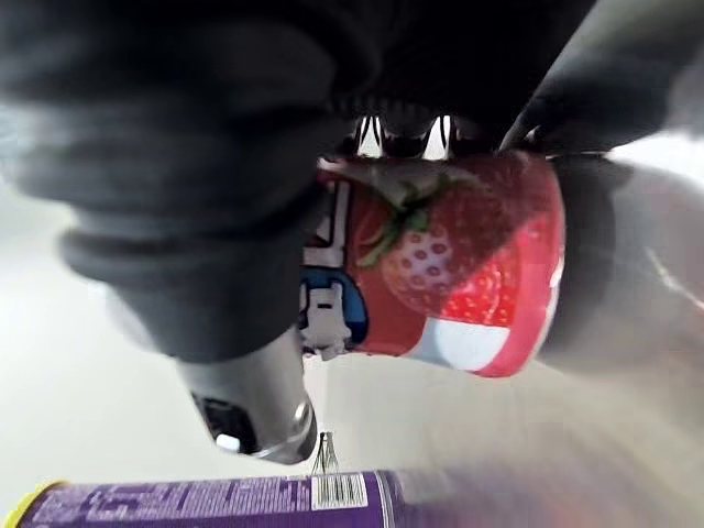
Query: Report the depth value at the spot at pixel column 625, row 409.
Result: approximately 8.7 centimeters
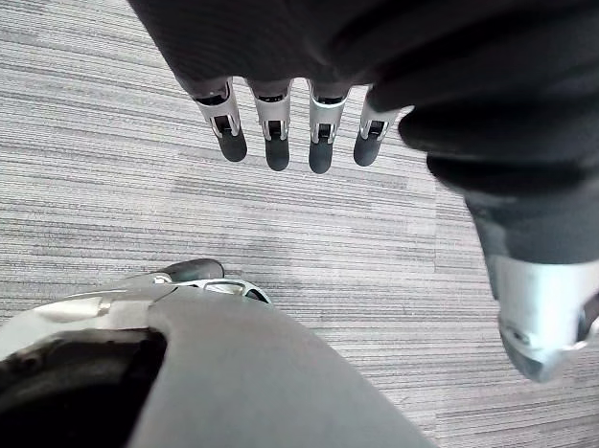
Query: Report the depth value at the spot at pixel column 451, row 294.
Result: approximately 70.2 centimeters
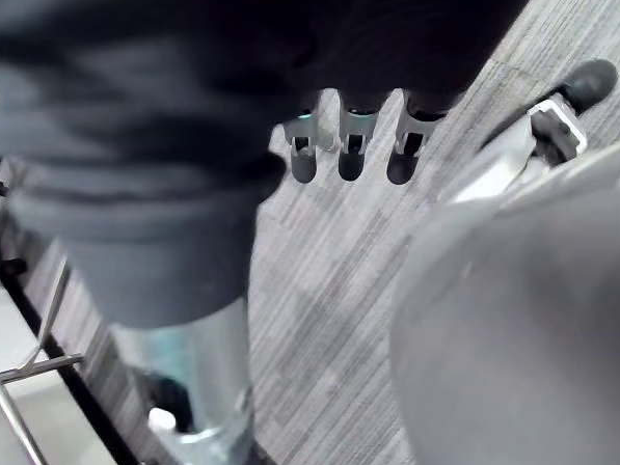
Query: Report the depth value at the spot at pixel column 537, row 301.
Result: approximately 13.7 centimeters
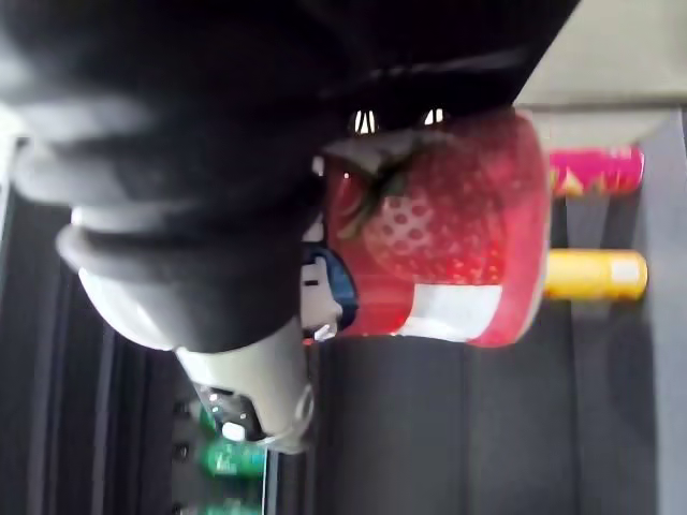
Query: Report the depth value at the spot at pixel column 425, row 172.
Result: approximately 10.1 centimeters
